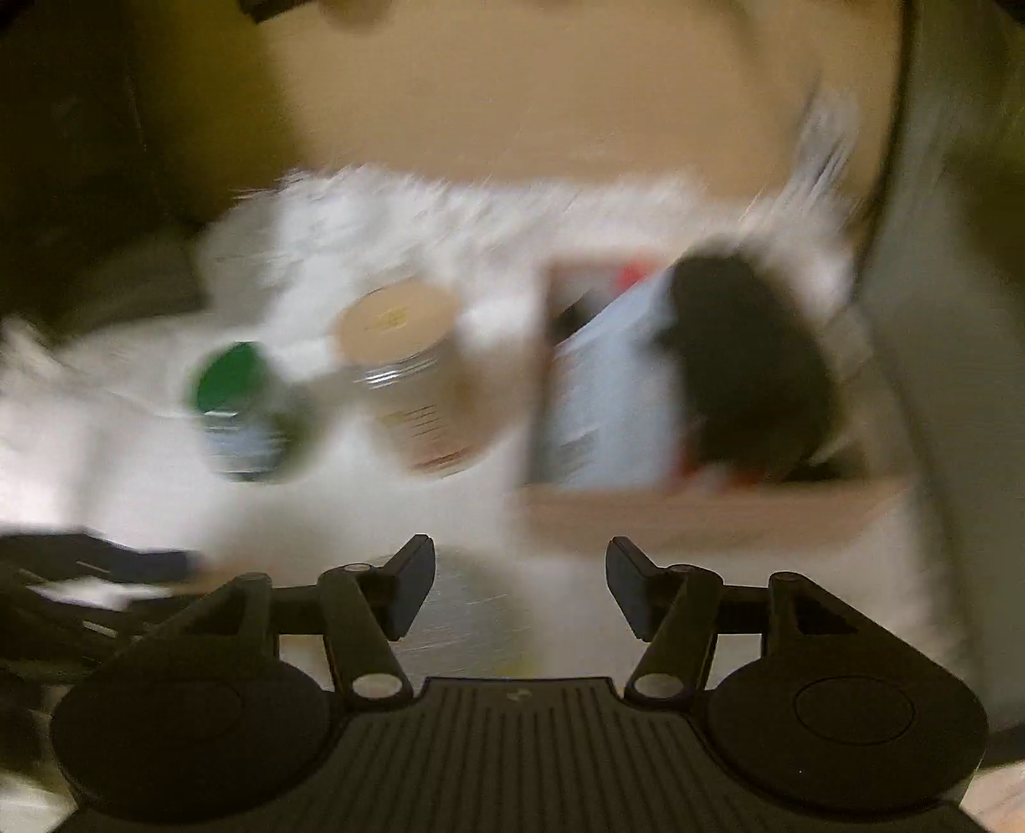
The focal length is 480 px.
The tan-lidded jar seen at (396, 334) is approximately 5.7 centimeters in width.
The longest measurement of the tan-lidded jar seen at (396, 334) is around 11.6 centimeters.
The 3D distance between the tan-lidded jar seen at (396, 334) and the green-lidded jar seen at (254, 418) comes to 11.5 centimeters.
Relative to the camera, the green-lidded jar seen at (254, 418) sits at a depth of 27.0 centimeters.
